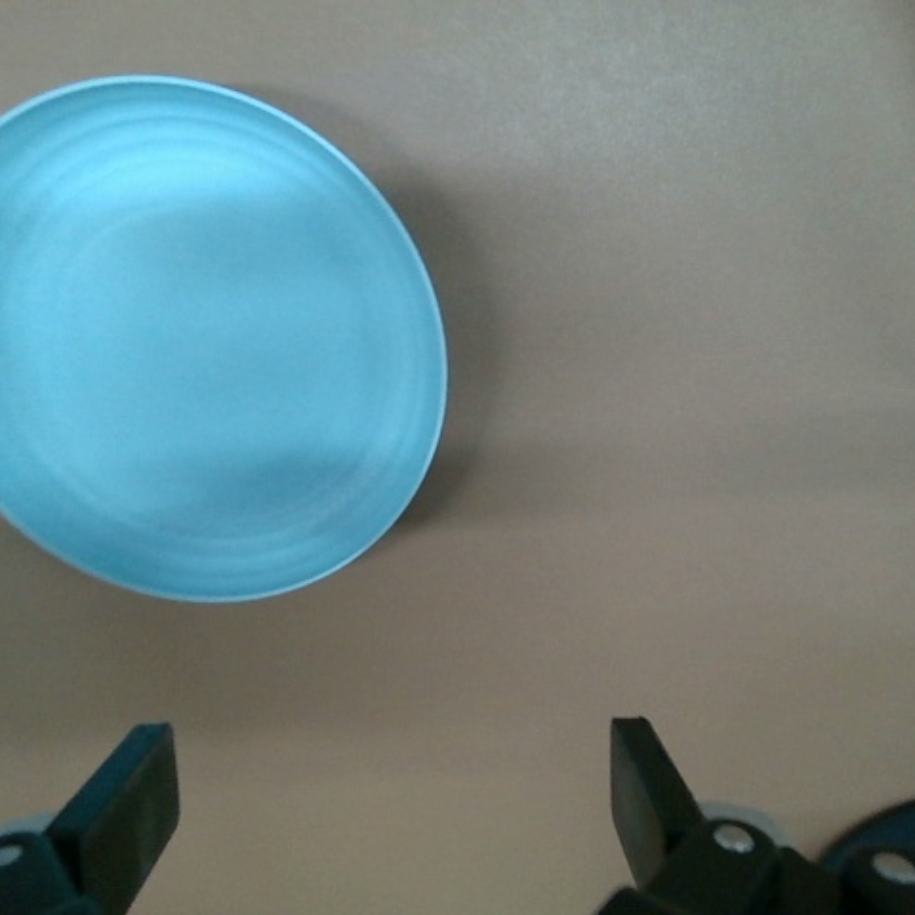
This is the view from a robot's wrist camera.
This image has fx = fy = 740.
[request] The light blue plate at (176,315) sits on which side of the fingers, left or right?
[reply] Left
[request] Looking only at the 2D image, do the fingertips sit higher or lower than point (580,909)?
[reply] Higher
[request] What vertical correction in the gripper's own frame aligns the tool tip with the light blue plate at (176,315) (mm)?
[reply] Up: 101 mm
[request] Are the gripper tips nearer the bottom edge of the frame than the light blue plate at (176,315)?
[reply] Yes
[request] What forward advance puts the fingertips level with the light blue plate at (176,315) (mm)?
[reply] 136 mm
